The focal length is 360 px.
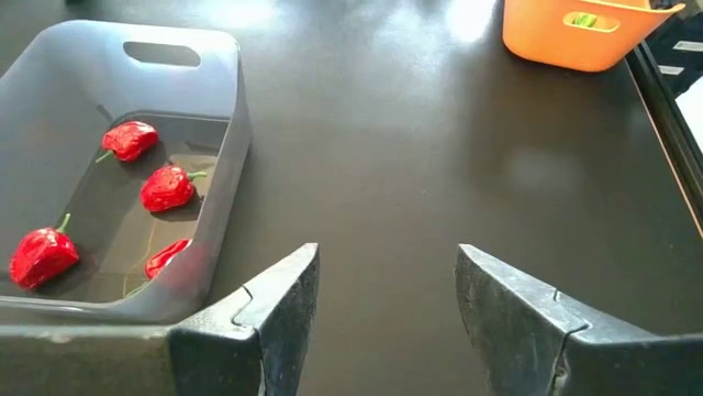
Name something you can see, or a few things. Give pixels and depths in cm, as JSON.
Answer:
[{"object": "orange basket", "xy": [566, 33], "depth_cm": 34.0}]

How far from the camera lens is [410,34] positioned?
1.294 feet

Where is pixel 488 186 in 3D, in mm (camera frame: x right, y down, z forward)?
(112, -13, 299)

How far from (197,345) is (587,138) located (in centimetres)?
38.4

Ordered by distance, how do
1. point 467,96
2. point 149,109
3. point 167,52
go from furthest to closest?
point 467,96, point 149,109, point 167,52

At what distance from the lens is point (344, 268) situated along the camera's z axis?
25.6 cm

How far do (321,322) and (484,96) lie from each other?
267 millimetres

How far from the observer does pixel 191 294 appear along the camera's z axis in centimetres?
21.0

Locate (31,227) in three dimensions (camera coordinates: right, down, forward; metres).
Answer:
(-0.219, 0.017, 0.238)

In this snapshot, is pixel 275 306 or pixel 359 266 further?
pixel 359 266

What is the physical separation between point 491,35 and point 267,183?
1.009 ft

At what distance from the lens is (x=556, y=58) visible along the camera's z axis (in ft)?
1.201

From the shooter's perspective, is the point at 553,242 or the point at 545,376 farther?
the point at 553,242

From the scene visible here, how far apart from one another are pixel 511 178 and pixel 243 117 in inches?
8.96

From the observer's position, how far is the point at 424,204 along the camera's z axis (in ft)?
0.941

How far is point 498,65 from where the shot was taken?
37.7 cm

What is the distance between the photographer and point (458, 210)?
0.938ft

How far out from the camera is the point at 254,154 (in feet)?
0.991
